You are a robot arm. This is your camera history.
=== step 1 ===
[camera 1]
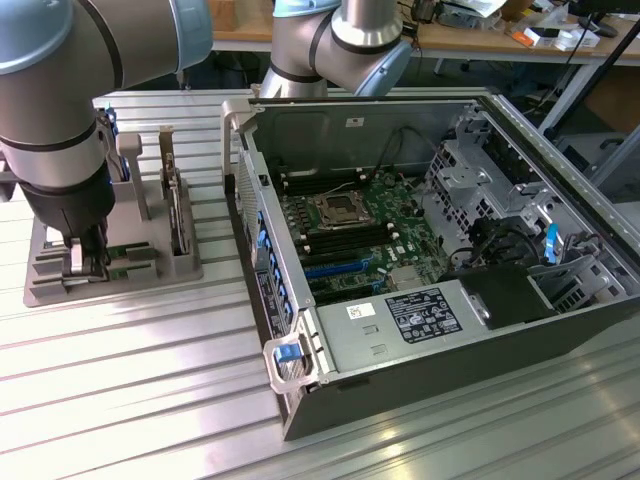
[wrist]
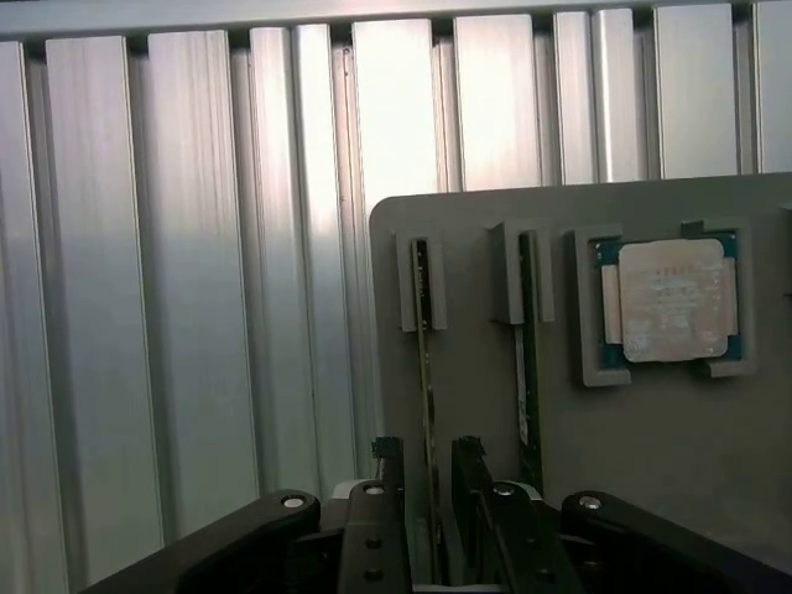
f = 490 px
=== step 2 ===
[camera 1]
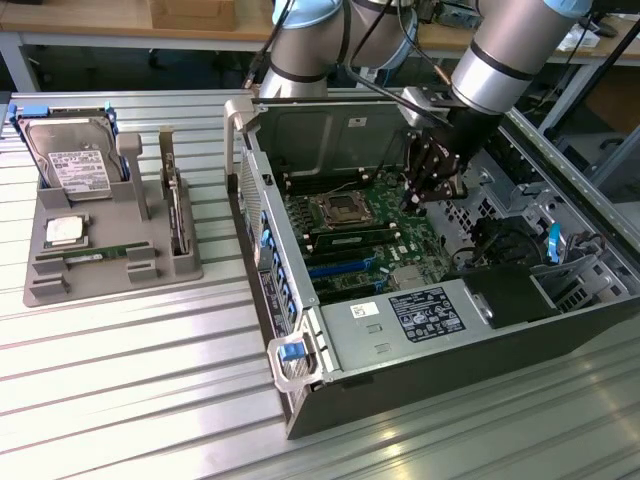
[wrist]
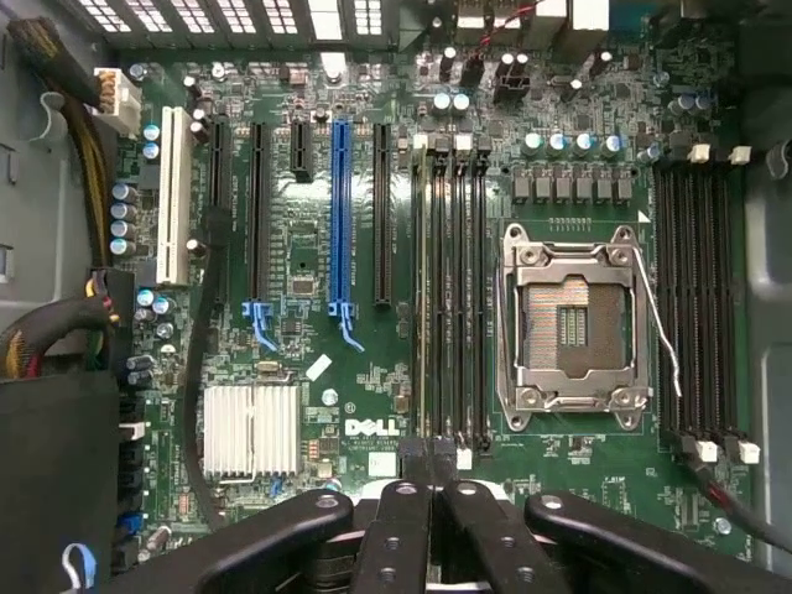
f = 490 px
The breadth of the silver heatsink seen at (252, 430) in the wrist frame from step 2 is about 0.045 meters.
